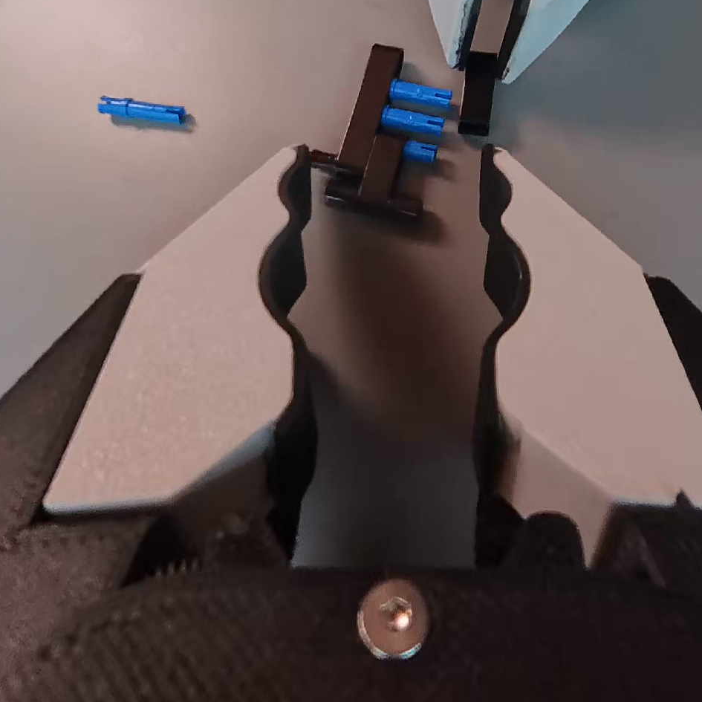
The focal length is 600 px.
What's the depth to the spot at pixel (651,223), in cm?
13.9 cm
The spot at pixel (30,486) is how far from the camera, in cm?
7.2 cm
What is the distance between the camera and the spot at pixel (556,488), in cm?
7.1 cm
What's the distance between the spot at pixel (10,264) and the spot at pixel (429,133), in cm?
11.8 cm
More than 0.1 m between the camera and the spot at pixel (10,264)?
Yes
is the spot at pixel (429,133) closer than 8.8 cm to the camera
No
